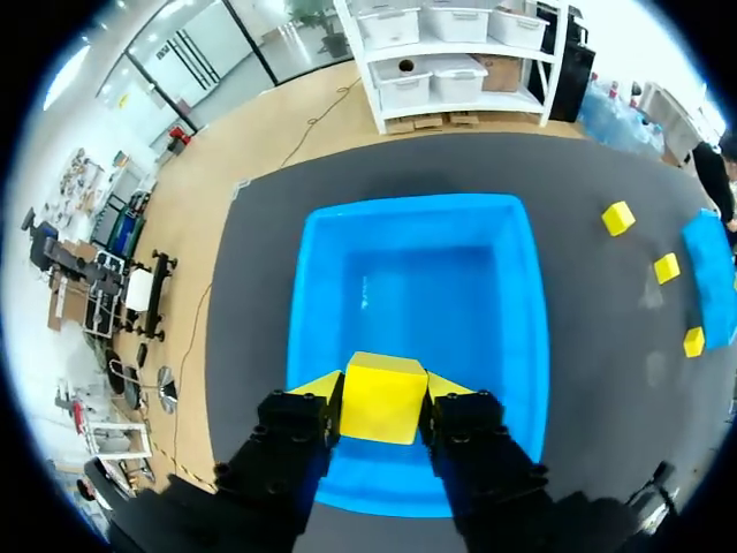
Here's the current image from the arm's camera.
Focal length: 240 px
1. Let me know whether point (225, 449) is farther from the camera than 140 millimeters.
Yes
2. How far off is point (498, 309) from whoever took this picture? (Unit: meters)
About 0.200 meters
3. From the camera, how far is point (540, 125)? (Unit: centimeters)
About 110.9 centimeters
